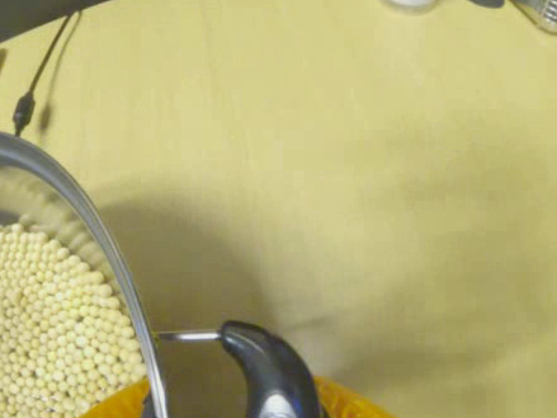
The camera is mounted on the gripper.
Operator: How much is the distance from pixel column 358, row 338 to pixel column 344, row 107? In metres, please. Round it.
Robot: Roughly 0.20 m
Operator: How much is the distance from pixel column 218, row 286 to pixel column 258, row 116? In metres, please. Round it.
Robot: Roughly 0.16 m
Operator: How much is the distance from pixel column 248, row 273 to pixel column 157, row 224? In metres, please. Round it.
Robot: Roughly 0.08 m
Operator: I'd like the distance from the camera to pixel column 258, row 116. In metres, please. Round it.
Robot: Roughly 0.33 m
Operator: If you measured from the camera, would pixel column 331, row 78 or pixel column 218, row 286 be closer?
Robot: Pixel column 218, row 286
